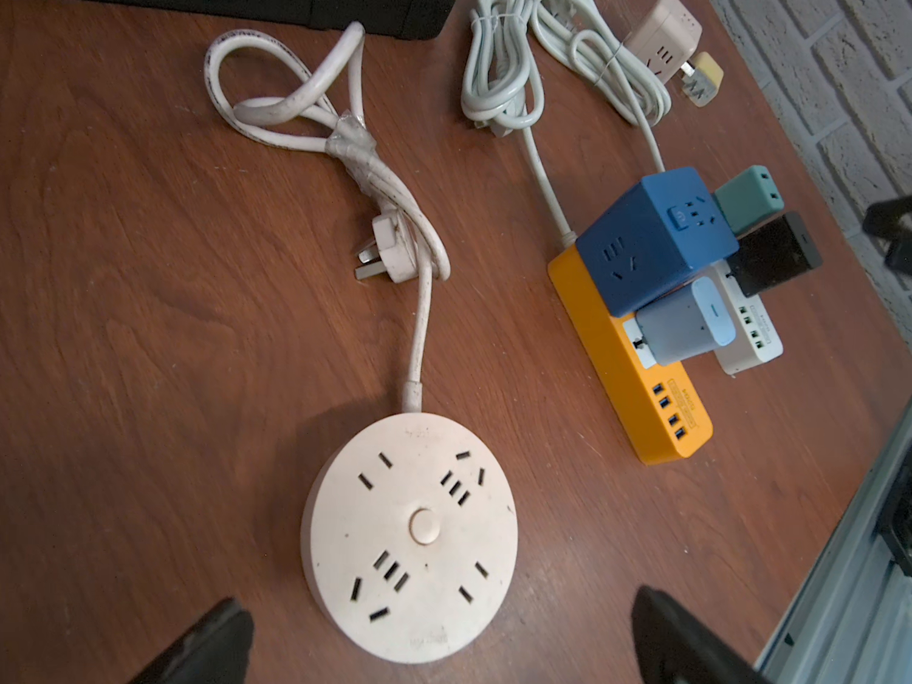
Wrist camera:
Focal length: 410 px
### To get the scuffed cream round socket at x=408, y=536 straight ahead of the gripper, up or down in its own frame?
down

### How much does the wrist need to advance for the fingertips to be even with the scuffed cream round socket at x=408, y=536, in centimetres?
6.7

